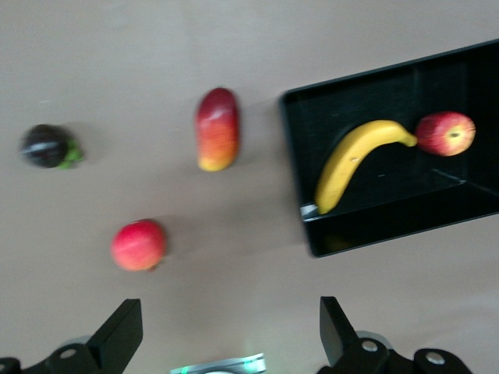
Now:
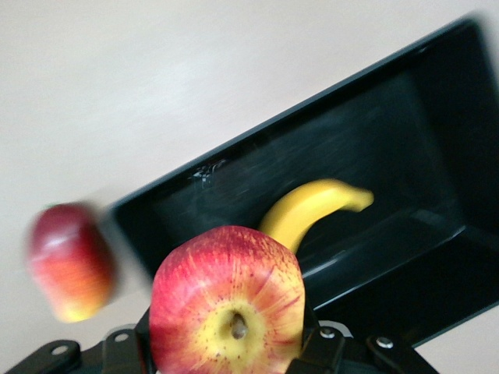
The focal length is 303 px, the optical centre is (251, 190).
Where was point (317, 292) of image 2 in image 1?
[358, 200]
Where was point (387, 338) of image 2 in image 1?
on the gripper
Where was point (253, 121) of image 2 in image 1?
[357, 66]
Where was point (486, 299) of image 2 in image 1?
[473, 215]
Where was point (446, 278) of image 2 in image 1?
[449, 204]
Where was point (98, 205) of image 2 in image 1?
[236, 97]
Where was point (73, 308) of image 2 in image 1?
[213, 161]
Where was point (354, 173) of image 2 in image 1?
[410, 122]
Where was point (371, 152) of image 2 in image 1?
[426, 110]
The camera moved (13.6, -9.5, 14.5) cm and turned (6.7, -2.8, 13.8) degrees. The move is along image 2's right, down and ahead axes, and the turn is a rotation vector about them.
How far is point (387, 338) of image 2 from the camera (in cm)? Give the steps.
In image 1: it moves with the camera, so can't triangulate
Depth by eye ≈ 10.5 cm
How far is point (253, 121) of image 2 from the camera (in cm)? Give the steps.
In image 1: (357, 66)
Lens distortion: small
Corrected for the turn = (357, 66) rotated by (-6.7, 2.8, -13.8) degrees = (341, 81)
Shift in x = 341 − 253 = 88 px
Pixels from centre = 341 − 251 = 90 px
Depth = (focal length × move right − pixels from centre × move ahead) ÷ shift = (303 × 13.6 − 90 × 14.5) ÷ 88 = (4120.8 − 1305) ÷ 88 = 2815.8 ÷ 88 = 32.0 cm
